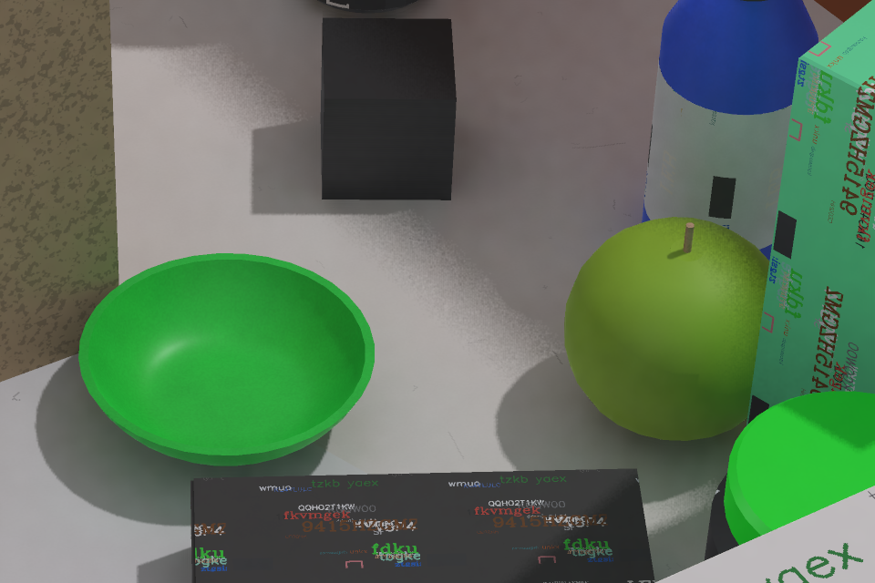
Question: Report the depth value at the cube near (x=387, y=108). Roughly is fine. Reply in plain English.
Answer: The range from the camera to the cube near (x=387, y=108) is 43 inches.

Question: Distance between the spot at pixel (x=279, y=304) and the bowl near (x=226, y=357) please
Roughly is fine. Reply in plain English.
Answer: Going straight from the spot at pixel (x=279, y=304) to the bowl near (x=226, y=357) covers 1 inch.

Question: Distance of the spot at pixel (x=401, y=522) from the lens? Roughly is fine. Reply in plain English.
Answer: The distance from the camera to the spot at pixel (x=401, y=522) is 38 inches.

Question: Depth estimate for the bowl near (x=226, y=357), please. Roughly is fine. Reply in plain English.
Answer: The camera's distance to the bowl near (x=226, y=357) comes out to 42 inches.

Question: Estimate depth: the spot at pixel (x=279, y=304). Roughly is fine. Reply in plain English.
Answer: The camera sees the spot at pixel (x=279, y=304) at a depth of 42 inches.

